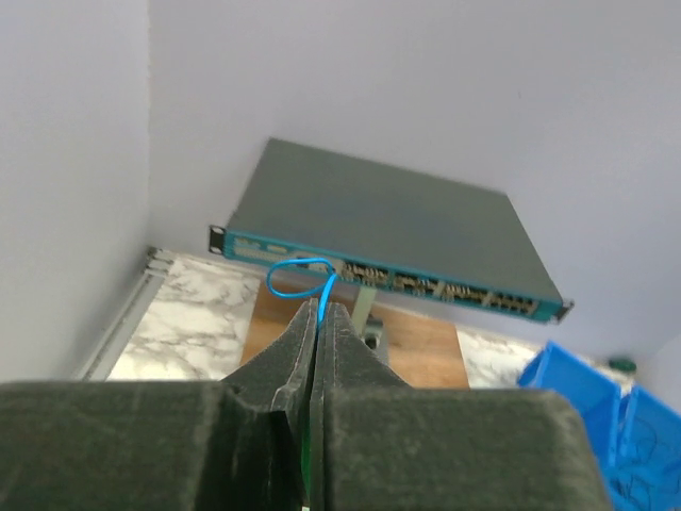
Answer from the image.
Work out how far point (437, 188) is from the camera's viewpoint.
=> 28.2in
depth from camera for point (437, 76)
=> 25.5in
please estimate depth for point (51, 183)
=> 19.0in
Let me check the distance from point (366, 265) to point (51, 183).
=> 15.1in
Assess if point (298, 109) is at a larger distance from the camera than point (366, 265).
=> yes
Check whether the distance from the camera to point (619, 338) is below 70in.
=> yes
